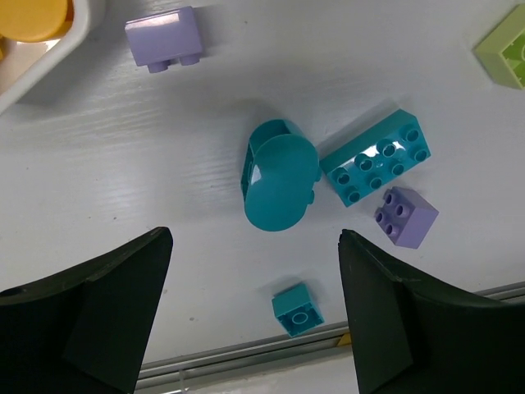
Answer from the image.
Does nudging the lime-green brick at (500, 52) toward the right edge of the picture mean closing in on the rounded teal lego at (281, 172) sideways? Return JSON.
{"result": "no"}
In a Cartesian frame with y pointing up over the image, would subtracting the y of the lime-green brick at (500, 52) from the y of the rounded teal lego at (281, 172) give a negative or positive number? Return JSON.
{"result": "negative"}
If this image were mirrored left-to-right, would the lime-green brick at (500, 52) then be to the right or left of the rounded teal lego at (281, 172)? Return JSON.
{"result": "left"}
In a selfie-style mirrored version of this photo, is the wider white plastic tray at (22, 55) on the right side? Return JSON.
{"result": "yes"}
